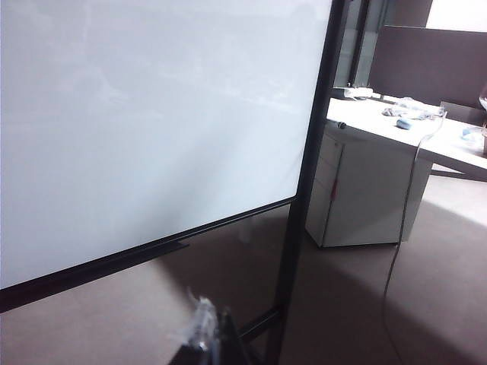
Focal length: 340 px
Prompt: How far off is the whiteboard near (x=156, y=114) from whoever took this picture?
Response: 47.4 centimeters.

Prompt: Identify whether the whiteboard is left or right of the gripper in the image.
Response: Left.

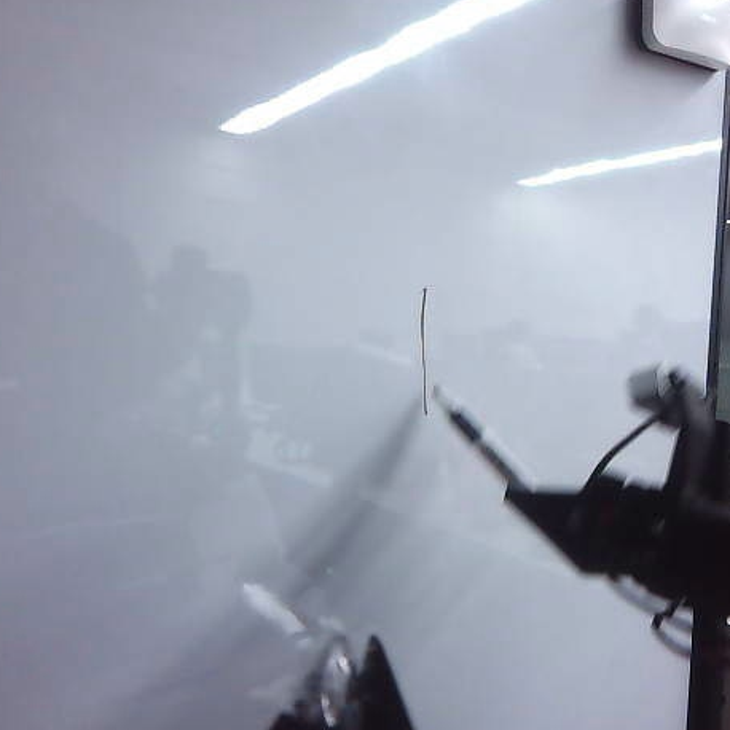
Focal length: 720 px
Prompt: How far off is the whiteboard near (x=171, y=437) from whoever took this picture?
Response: 45.3 centimeters.

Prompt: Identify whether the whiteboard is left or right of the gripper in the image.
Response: Left.

